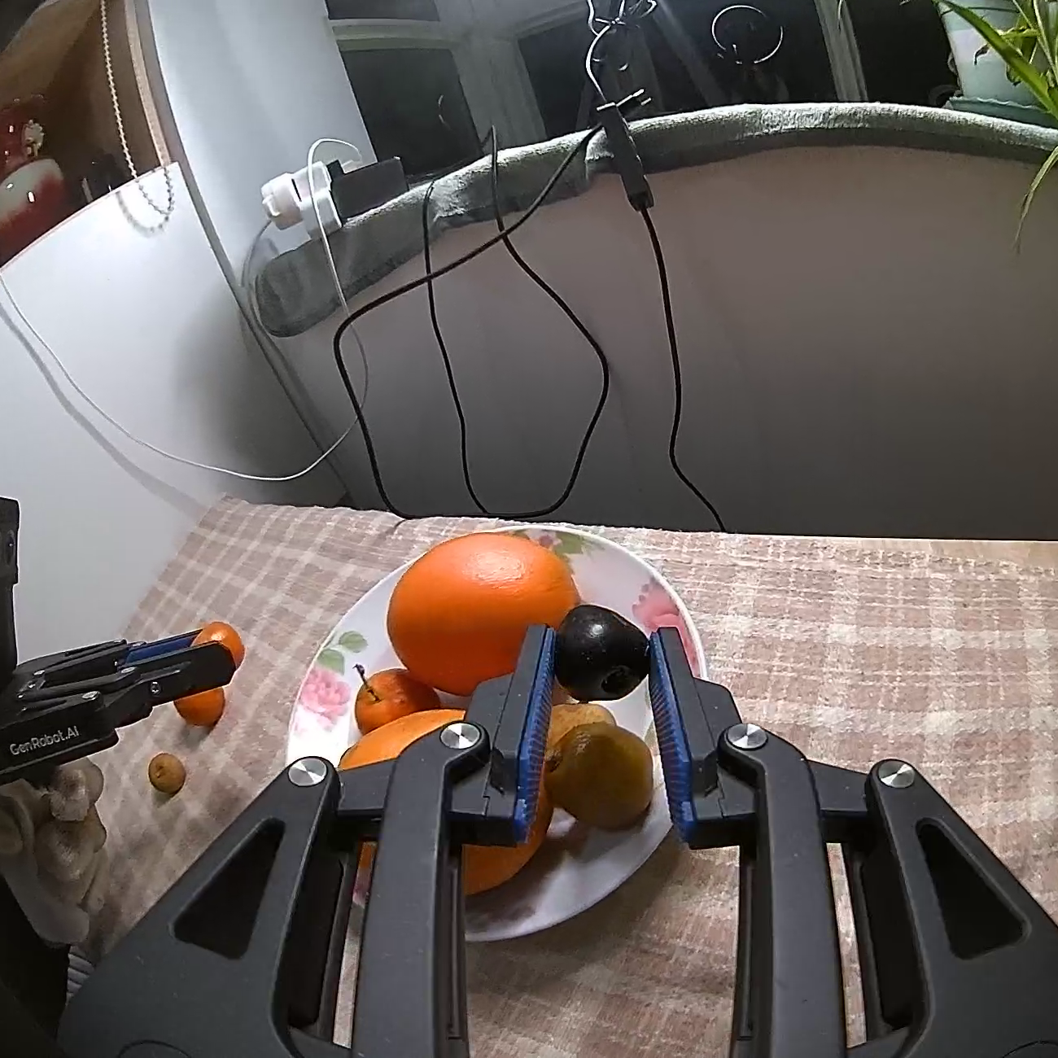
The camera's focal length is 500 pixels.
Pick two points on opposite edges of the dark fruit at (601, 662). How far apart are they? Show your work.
Physical size ~ 2.4 cm
Edge pixels: (601, 607), (601, 700)
Apparent size = 700 - 607 = 93 px
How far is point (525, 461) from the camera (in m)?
0.46
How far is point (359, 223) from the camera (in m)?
0.33
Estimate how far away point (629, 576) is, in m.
0.20
